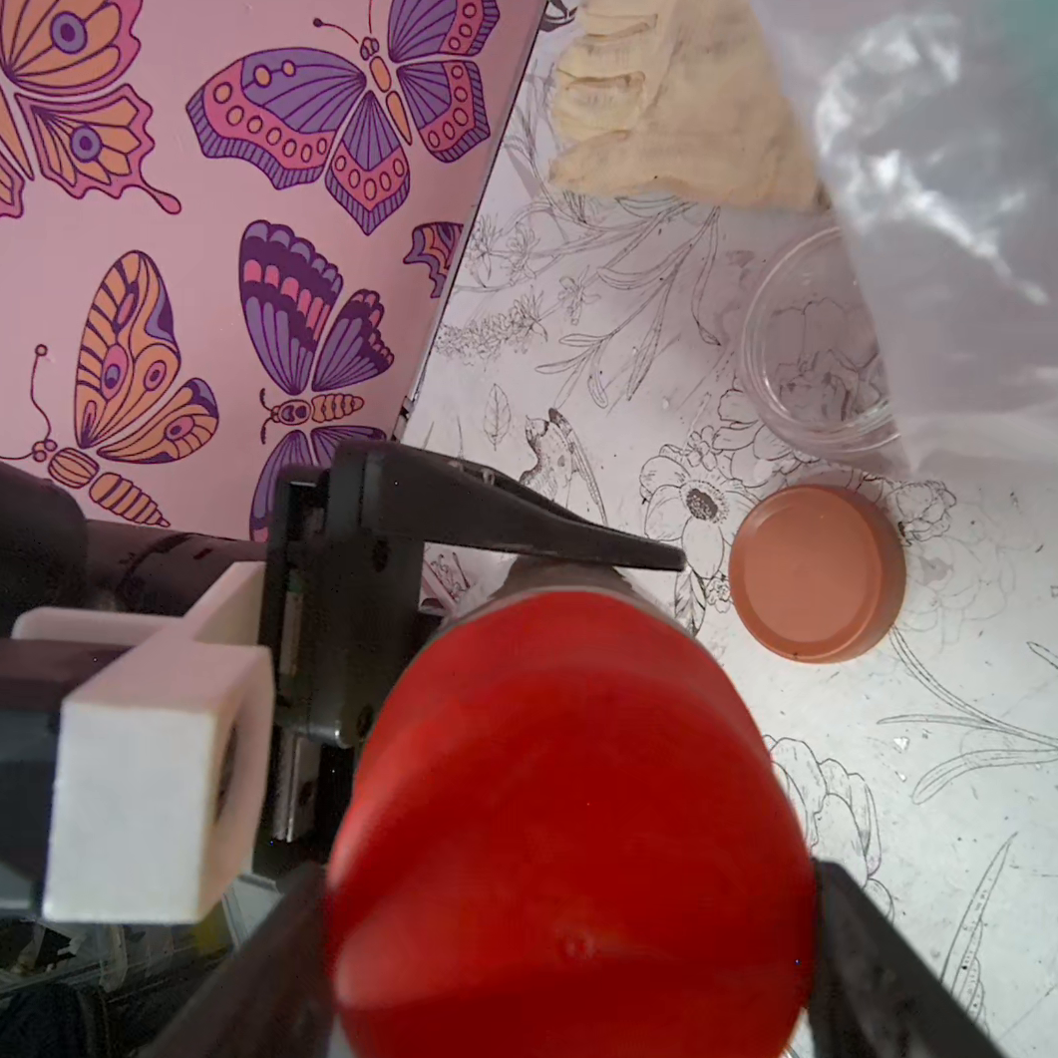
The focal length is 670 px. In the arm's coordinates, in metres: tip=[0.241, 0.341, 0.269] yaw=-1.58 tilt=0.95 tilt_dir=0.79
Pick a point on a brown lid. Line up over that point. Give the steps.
Brown lid: at (816, 567)
Where the gripper would land: (573, 909)
Offset right in the picture ~ -0.077 m (as if seen from straight overhead; perspective puts the point's pixel right of the landing spot)
Offset up in the picture ~ 0.064 m
Picture right, in the arm's axes = (cos(yaw), sin(yaw)) = (cos(-1.58), sin(-1.58)) = (-0.009, -1.000)
Picture up, in the arm's axes = (-sin(yaw), cos(yaw)) = (1.000, -0.009)
Move = offset right * picture right + offset up * picture up = -0.077 * (-0.009, -1.000) + 0.064 * (1.000, -0.009) = (0.065, 0.076) m
Goal = tip + move = (0.241, 0.341) + (0.065, 0.076) = (0.306, 0.417) m
Length of the move = sqrt(0.065**2 + 0.076**2) = 0.100 m
Lined up to begin with (within 0.02 m)? 0.100 >= 0.02, so no
